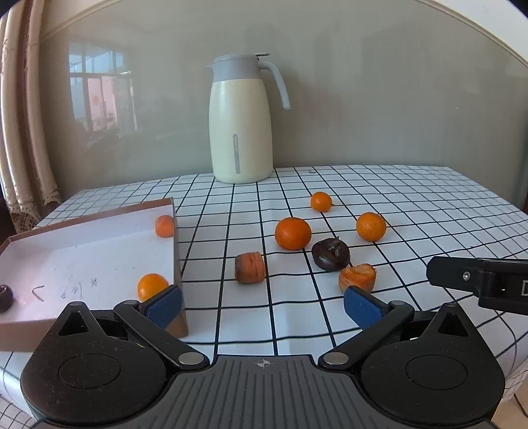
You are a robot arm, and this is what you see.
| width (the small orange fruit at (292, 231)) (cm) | 4.2 |
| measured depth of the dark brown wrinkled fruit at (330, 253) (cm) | 24.8 |
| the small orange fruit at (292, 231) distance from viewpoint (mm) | 276 |
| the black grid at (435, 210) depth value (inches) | 14.3 |
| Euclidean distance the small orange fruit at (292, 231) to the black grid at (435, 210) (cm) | 29.0 |
